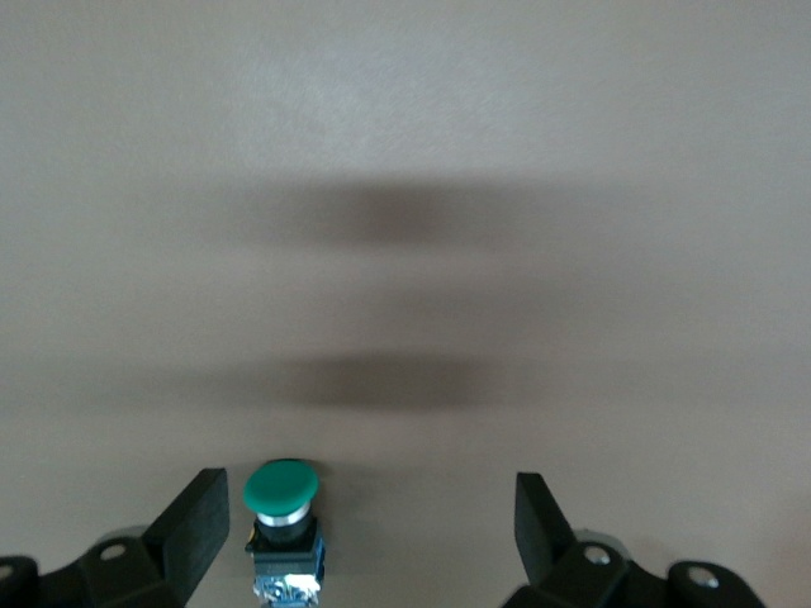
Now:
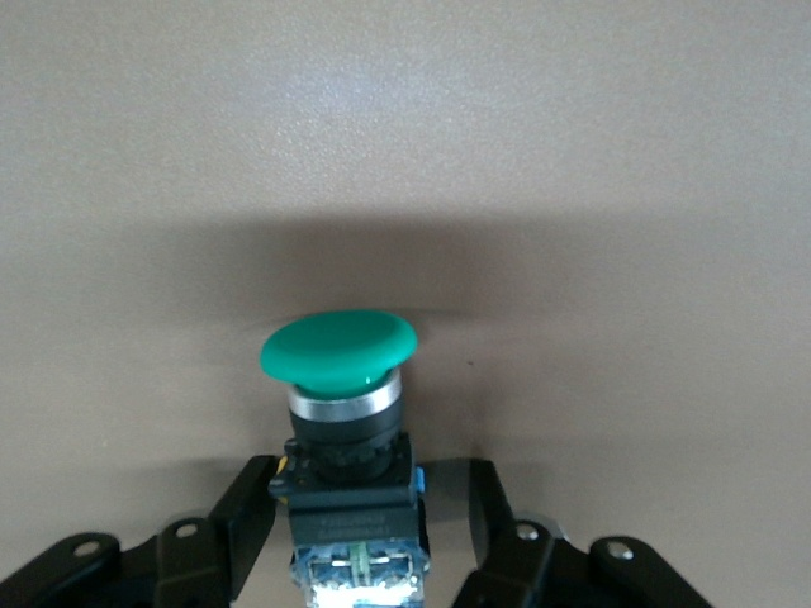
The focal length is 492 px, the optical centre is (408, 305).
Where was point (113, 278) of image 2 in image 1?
[171, 439]
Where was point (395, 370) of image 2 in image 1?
[306, 502]
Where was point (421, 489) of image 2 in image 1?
[319, 551]
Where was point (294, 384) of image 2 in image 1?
[258, 510]
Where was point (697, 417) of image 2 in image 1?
[466, 517]
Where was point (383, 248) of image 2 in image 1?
[307, 434]
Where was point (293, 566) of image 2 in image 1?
[255, 585]
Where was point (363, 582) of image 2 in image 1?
[288, 594]
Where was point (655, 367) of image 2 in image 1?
[444, 493]
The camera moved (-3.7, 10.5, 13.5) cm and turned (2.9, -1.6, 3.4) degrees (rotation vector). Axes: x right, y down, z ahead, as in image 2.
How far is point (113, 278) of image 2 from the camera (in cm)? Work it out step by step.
Same point in image 1: (171, 439)
Lens distortion: small
With the camera's turn undone = (171, 439) rotated by (-2.9, 1.6, -3.4) degrees = (193, 478)
Shift in y = 478 − 278 = 200 px
Pixels from centre = 478 − 305 = 173 px
Depth = (focal length × move down − pixels from centre × move ahead) ÷ shift = (492 × 10.5 − 173 × 13.5) ÷ 200 = (5166 − 2335.5) ÷ 200 = 2830.5 ÷ 200 = 14.2 cm
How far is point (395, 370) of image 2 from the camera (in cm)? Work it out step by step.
Same point in image 1: (306, 502)
Lens distortion: small
With the camera's turn undone = (306, 502) rotated by (-2.9, 1.6, -3.4) degrees = (331, 536)
Shift in y = 536 − 370 = 166 px
Pixels from centre = 536 − 305 = 231 px
Depth = (focal length × move down − pixels from centre × move ahead) ÷ shift = (492 × 10.5 − 231 × 13.5) ÷ 166 = (5166 − 3118.5) ÷ 166 = 2047.5 ÷ 166 = 12.3 cm
